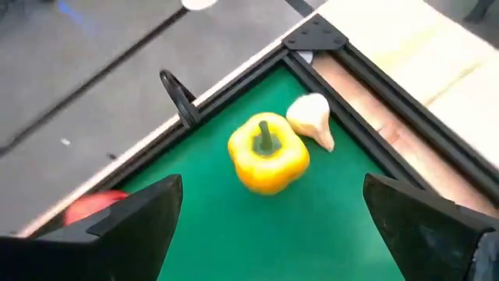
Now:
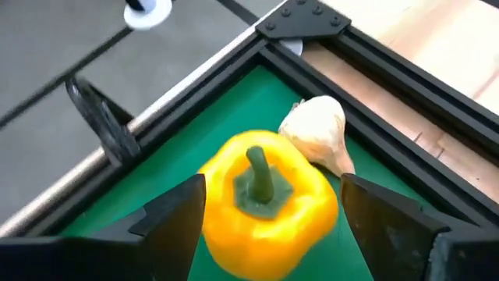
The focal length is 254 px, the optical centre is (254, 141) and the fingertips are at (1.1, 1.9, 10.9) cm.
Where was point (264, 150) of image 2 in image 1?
[268, 123]
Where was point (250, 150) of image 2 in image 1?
[261, 123]
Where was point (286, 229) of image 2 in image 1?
[275, 164]
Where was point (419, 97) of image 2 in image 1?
[387, 99]
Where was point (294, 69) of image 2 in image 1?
[304, 73]
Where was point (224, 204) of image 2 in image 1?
[246, 148]
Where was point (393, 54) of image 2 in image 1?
[374, 66]
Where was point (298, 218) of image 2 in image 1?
[282, 160]
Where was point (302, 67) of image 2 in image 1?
[310, 72]
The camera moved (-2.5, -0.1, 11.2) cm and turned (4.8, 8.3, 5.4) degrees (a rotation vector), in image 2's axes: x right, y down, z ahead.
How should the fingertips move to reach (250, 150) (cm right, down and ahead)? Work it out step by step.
Same point in image 1: (261, 123)
Lens distortion: small
With the camera's turn undone = (261, 123) rotated by (-4.8, -8.3, -5.4) degrees = (223, 145)
Parallax in x = 223 - 250 = -27 px
Pixels from centre = 223 - 254 = -31 px
Depth = (focal length · move right - pixels from centre · move ahead) / parallax = (254 · (-2.5) - (-31) · 11.2) / (-27) = (-635 - (-347.2)) / (-27) = -287.8 / (-27) = 10.7 cm
Right of the camera = (x - centre x) · depth / focal length = (250 - 254) · 10.7 / 254 = -0.2 cm
Down from the camera = (y - centre y) · depth / focal length = (150 - 141) · 10.7 / 254 = 0.4 cm
From the fingertips = (right, down, depth) - fingertips = (-0.2, 0.4, 10.7) - (1.1, 1.9, 10.9) = (-1.3, -1.5, -0.2) cm
Between the fingers? maybe
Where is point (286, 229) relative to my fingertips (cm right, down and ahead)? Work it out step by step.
Same point in image 1: (275, 164)
Lens distortion: small
With the camera's turn undone = (275, 164) rotated by (-4.8, -8.3, -5.4) degrees = (241, 185)
Parallax in x = 241 - 286 = -45 px
Pixels from centre = 241 - 254 = -13 px
Depth = (focal length · move right - pixels from centre · move ahead) / parallax = (254 · (-2.5) - (-13) · 11.2) / (-45) = (-635 - (-145.6)) / (-45) = -489.4 / (-45) = 10.9 cm
Right of the camera = (x - centre x) · depth / focal length = (286 - 254) · 10.9 / 254 = 1.4 cm
Down from the camera = (y - centre y) · depth / focal length = (229 - 141) · 10.9 / 254 = 3.8 cm
From the fingertips = (right, down, depth) - fingertips = (1.4, 3.8, 10.9) - (1.1, 1.9, 10.9) = (0.3, 1.9, 0.0) cm
Between the fingers? no
